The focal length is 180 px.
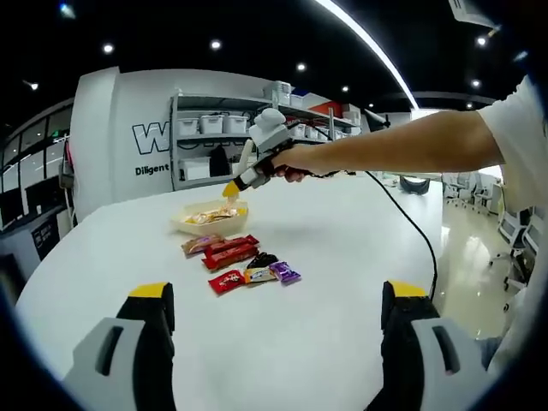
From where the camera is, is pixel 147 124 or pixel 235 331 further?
pixel 147 124

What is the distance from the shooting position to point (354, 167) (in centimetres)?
28.4

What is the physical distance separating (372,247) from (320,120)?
12.532 feet

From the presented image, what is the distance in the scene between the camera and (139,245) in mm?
304

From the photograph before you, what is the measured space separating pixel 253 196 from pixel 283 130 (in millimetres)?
463

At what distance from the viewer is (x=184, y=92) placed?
2.167 meters

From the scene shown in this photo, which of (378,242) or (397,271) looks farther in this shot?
(378,242)

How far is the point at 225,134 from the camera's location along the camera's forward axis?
2.133 metres

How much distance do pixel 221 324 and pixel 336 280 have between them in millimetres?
152

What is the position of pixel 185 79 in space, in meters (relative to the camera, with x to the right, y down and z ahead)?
(-1.492, -2.029, 2.108)

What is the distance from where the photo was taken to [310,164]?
0.318 meters

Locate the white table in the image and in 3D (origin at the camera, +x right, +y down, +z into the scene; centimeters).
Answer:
(342, 248), at (11.4, 7.6, 29.6)

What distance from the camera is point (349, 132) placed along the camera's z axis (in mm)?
4018

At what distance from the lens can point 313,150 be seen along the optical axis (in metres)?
0.310

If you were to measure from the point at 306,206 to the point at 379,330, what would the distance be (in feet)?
1.501

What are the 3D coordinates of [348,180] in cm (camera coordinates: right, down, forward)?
(49.7, -17.4, 119.3)

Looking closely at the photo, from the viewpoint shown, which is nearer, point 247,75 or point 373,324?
point 373,324

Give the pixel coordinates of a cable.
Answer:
(413, 224)

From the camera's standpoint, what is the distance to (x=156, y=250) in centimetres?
29.1

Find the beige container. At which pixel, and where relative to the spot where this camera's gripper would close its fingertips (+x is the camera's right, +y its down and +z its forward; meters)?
[183,225], offset (-0.203, -0.005, 0.232)
